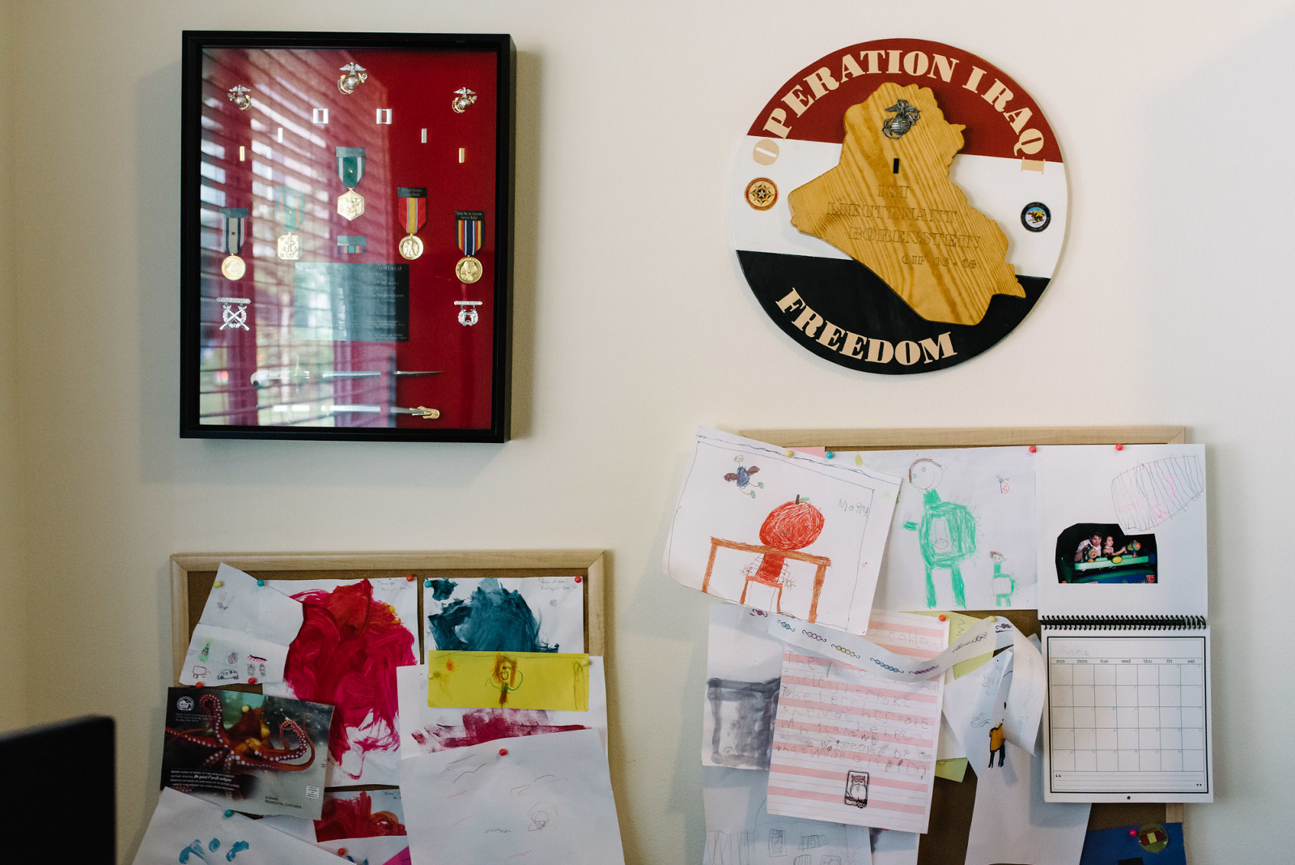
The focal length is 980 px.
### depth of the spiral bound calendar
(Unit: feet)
4.2ft from the camera.

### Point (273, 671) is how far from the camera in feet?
Looks like 4.2ft.

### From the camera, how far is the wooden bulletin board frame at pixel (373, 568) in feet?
It's about 4.2ft away.

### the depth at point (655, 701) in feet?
Estimated at 4.3ft.

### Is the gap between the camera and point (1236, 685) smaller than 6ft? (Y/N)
Y

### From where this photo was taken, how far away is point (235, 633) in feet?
I'd estimate 4.2ft.

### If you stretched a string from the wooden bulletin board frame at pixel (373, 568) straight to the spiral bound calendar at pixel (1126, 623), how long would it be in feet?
It's about 3.2ft.

